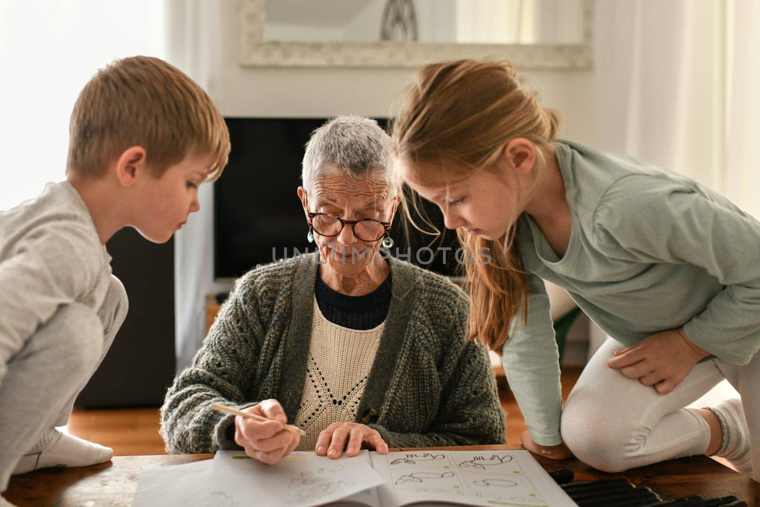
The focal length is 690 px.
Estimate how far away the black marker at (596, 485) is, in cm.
95.1
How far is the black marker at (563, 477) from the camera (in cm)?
97.1
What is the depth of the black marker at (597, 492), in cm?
91.9
